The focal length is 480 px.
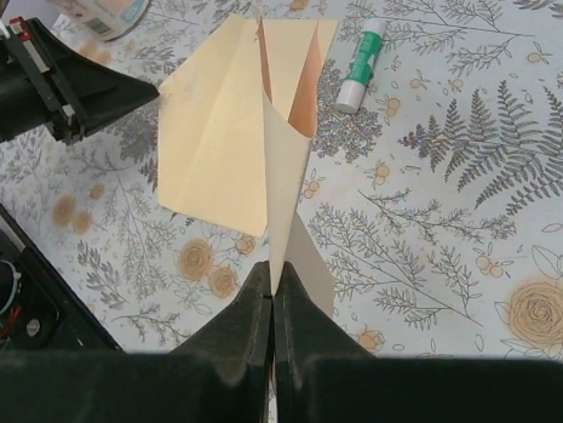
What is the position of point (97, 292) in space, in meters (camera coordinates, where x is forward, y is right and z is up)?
(0.499, -0.194, -0.085)

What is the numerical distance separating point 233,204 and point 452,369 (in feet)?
1.362

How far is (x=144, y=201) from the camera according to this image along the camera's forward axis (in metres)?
0.503

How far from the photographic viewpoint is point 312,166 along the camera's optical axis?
0.421 meters

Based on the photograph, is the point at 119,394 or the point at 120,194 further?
the point at 120,194

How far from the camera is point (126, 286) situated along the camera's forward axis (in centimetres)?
48.3

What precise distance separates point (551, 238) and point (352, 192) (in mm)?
148

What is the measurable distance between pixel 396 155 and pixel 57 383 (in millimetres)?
373

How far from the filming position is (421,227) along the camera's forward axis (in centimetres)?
35.9

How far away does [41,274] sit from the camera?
0.544 meters

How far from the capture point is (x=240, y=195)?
0.443 metres

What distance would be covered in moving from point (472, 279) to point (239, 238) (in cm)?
20.2

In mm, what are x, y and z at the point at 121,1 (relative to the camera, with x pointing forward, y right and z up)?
(567, -193, 252)

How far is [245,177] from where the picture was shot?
448mm

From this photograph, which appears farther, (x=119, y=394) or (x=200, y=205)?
(x=200, y=205)

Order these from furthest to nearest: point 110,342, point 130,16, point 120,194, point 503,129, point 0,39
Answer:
point 130,16, point 120,194, point 110,342, point 0,39, point 503,129

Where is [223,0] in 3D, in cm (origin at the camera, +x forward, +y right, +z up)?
(53.6, -6.6, 23.9)

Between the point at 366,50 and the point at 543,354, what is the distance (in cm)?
26.8

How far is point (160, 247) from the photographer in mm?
475

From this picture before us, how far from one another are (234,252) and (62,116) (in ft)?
0.608

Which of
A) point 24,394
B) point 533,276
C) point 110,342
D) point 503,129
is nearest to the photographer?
point 24,394

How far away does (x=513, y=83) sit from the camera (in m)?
0.356

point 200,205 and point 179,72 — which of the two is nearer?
point 200,205
